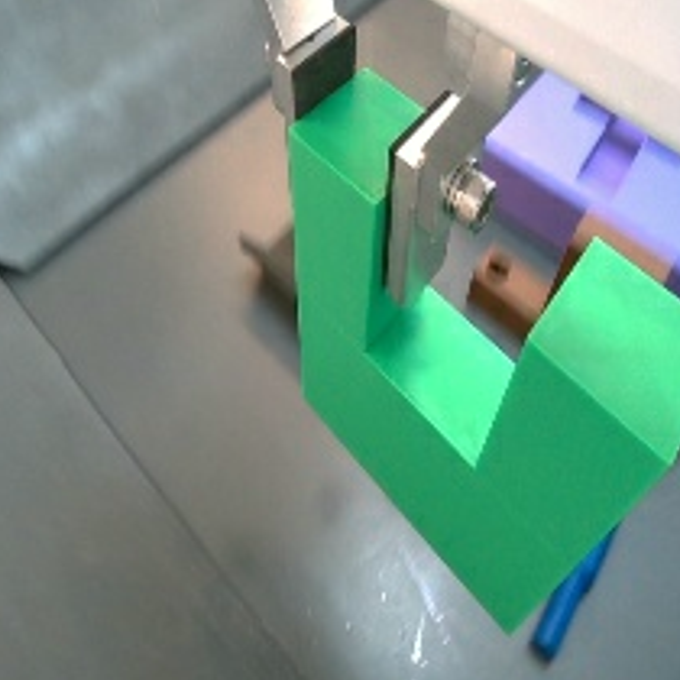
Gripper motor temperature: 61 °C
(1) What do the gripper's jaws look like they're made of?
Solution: Shiny metal.
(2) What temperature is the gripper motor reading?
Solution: The gripper motor is reading 61 °C.
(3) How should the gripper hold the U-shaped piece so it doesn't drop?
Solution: Keep a firm, steady grip on its upright arm.
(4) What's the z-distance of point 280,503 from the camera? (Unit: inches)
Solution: 14.1
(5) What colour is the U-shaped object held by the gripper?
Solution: The U-shaped object is green.
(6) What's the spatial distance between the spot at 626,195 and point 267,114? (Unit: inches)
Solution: 14.4
